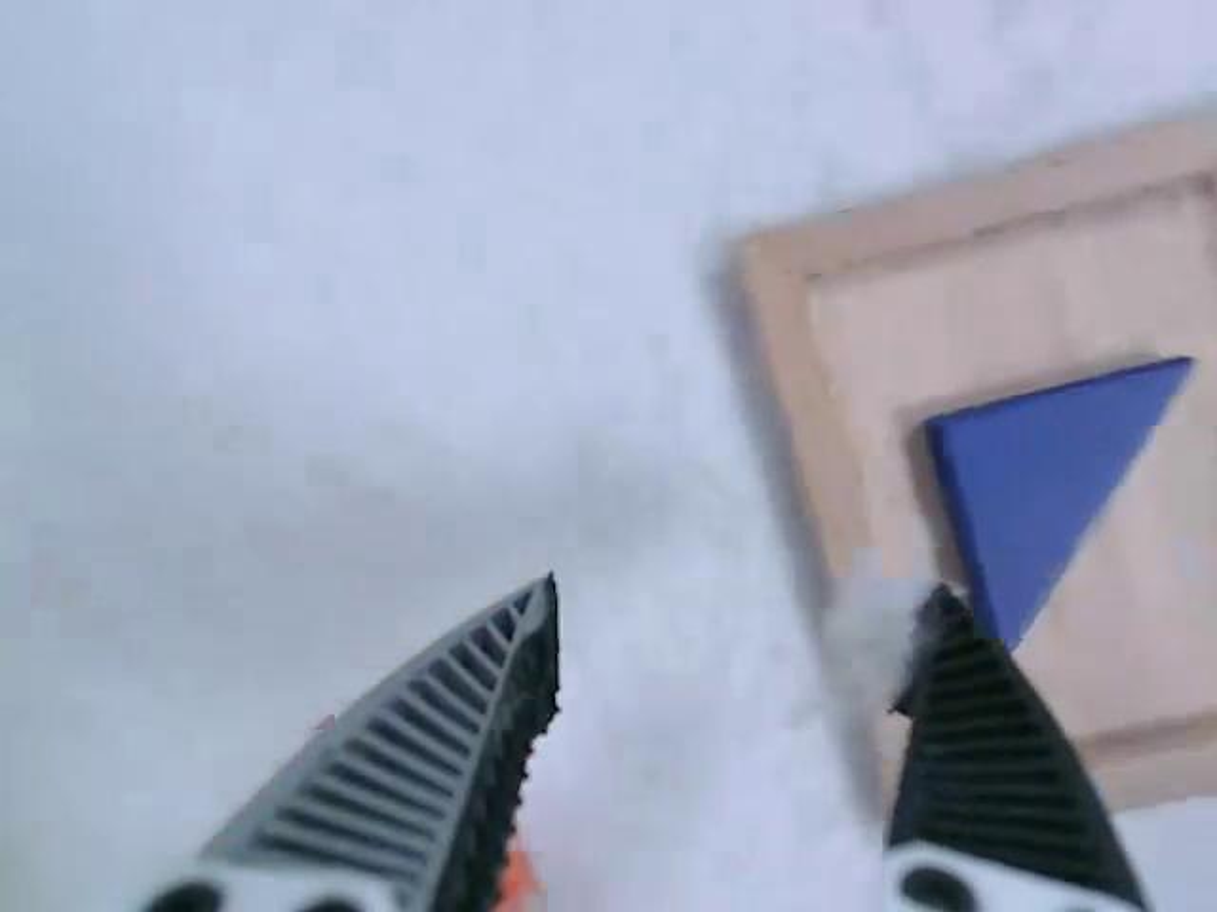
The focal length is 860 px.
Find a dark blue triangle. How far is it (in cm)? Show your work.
Pixel: (1033, 464)
Edge pixels: (955, 412), (1102, 504)
Apparent size = √((1102 - 955)² + (504 - 412)²) = 173 px
Real size ≈ 3.2 cm
Distance = focal length × real size / apparent size = 860 × 3.2 / 173 = 15.9 cm
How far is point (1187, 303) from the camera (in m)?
0.156
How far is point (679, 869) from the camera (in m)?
0.173
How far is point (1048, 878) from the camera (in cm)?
7.8
